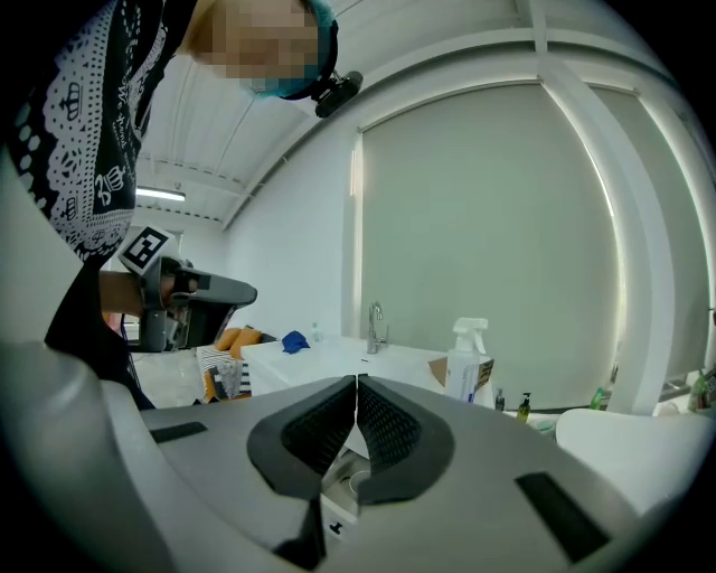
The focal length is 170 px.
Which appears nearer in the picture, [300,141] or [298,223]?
[298,223]

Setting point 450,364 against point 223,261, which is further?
point 223,261

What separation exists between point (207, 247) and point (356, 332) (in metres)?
4.17

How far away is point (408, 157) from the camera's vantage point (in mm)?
945

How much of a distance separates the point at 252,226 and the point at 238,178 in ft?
3.31

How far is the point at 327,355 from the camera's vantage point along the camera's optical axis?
813mm

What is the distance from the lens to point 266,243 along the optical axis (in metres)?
1.75

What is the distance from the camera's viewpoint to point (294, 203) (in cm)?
144.3

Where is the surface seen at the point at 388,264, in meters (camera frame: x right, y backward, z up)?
(0.197, -1.029, 0.178)

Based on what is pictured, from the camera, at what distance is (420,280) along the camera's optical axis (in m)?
0.91

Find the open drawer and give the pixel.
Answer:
[345, 480]

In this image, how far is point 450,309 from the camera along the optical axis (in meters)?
0.81

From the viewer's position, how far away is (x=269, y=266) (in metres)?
1.67

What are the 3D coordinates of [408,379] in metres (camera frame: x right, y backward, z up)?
(0.187, -0.553, -0.316)

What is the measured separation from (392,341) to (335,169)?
1339 millimetres

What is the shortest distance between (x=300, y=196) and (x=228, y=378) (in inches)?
63.31

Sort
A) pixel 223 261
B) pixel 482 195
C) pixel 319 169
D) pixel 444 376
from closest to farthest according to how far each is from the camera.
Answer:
1. pixel 444 376
2. pixel 482 195
3. pixel 319 169
4. pixel 223 261

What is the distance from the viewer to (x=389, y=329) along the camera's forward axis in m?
1.01
